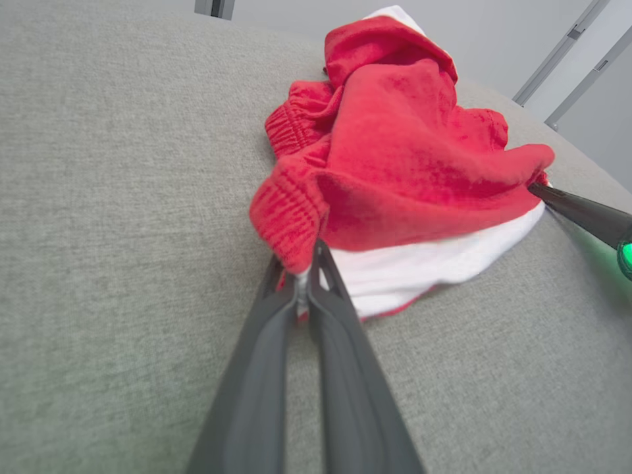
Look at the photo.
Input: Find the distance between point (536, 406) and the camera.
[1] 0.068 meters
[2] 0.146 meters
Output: 2
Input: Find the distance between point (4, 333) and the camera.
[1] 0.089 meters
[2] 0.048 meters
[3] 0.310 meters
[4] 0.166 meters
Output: 1
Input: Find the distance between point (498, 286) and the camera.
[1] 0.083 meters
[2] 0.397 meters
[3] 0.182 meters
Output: 3
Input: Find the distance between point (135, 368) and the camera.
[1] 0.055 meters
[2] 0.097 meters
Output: 2
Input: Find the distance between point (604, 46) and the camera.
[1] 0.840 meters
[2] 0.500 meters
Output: 1
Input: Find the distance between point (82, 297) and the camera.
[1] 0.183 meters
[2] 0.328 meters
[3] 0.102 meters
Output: 3
